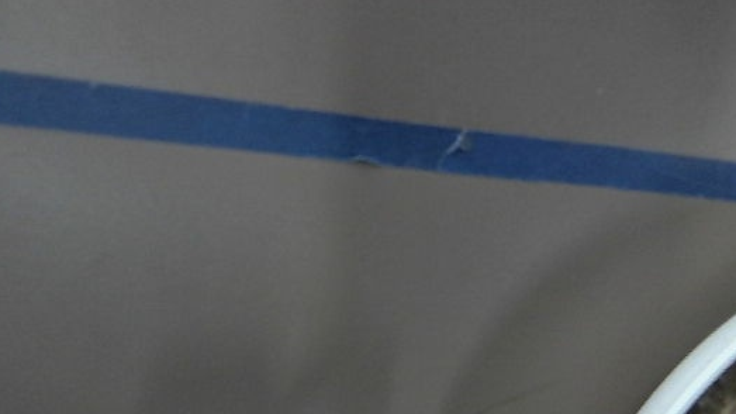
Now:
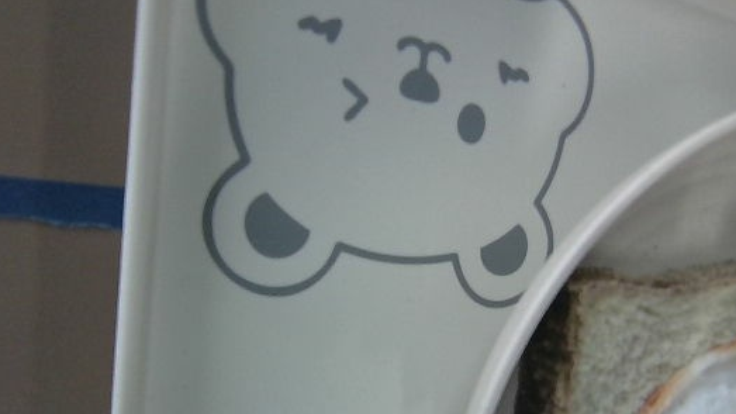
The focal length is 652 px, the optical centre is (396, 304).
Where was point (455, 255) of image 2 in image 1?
out of view
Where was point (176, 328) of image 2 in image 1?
out of view
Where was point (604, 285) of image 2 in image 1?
moved
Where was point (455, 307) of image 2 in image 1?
out of view
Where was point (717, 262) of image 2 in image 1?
out of view
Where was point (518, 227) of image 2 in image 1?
out of view
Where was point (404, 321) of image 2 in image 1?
out of view
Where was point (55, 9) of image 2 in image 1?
out of view
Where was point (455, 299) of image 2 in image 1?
out of view
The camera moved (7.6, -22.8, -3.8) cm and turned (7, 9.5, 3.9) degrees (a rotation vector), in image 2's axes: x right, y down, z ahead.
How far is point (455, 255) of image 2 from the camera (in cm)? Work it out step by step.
Match in image 1: out of view, so can't triangulate
Depth ≈ 19.3 cm
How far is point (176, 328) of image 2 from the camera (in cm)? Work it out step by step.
Match in image 1: out of view, so can't triangulate
Depth ≈ 16.1 cm
